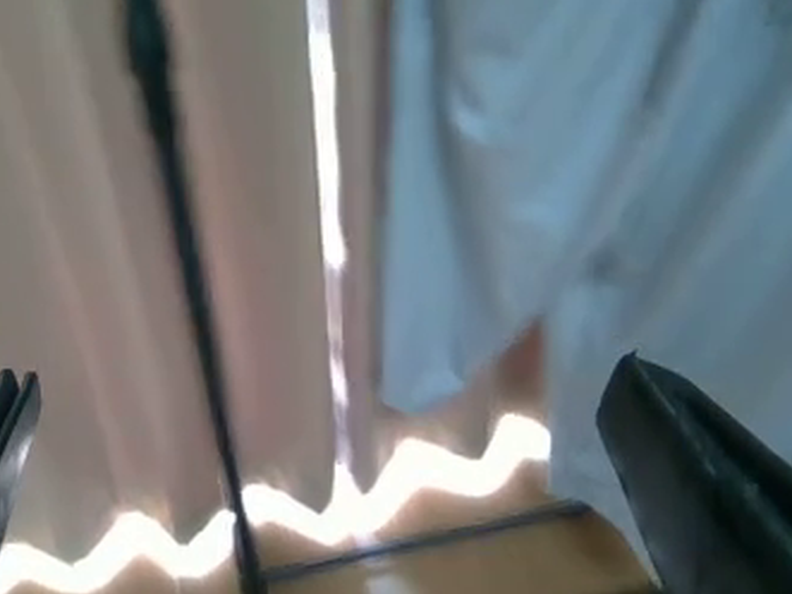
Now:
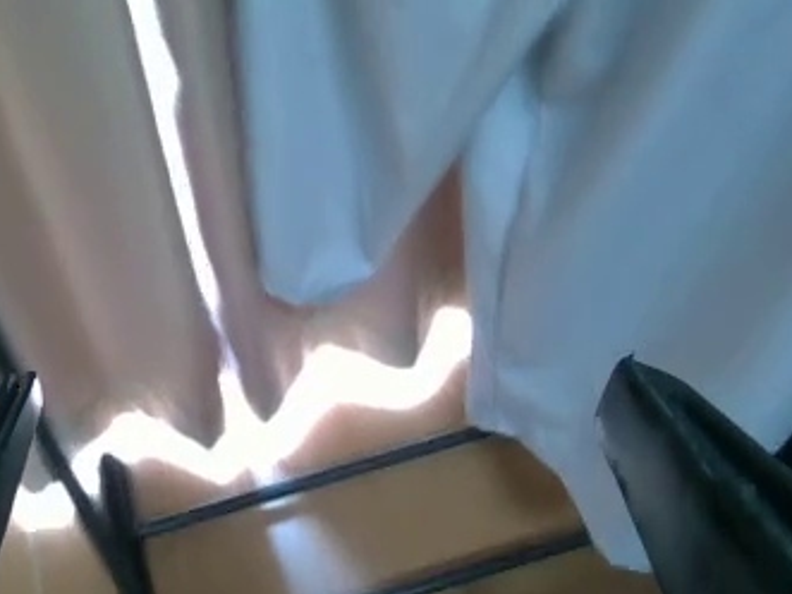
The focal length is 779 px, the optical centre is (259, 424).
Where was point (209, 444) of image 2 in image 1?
[319, 510]
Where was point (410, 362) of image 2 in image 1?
[480, 455]
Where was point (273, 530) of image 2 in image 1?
[370, 583]
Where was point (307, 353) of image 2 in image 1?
[398, 442]
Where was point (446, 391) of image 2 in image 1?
[513, 481]
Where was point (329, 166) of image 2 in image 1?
[440, 315]
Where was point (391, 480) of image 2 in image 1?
[463, 549]
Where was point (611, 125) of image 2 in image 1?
[640, 311]
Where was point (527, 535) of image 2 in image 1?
out of view
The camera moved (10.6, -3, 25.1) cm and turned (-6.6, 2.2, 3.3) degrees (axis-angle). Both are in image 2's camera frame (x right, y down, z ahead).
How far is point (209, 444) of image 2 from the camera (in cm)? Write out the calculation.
In image 1: (319, 510)
Lens distortion: small
Corrected for the turn = (319, 510) rotated by (6.6, -2.2, -3.3) degrees = (291, 417)
Parallax in x = 291 - 209 = 82 px
Pixels from centre = 291 - 259 = 32 px
Depth = (focal length × move right - pixels from centre × move ahead) / parallax = (779 × 10.6 - 32 × 25.1) / 82 = (8257.4 - 803.2) / 82 = 7454.2 / 82 = 90.9 cm
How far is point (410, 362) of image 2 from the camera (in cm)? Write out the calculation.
In image 1: (480, 455)
Lens distortion: small
Corrected for the turn = (480, 455) rotated by (6.6, -2.2, -3.3) degrees = (447, 353)
Parallax in x = 447 - 410 = 37 px
Pixels from centre = 447 - 259 = 188 px
Depth = (focal length × move right - pixels from centre × move ahead) / parallax = (779 × 10.6 - 188 × 25.1) / 37 = (8257.4 - 4718.8) / 37 = 3538.6 / 37 = 95.6 cm
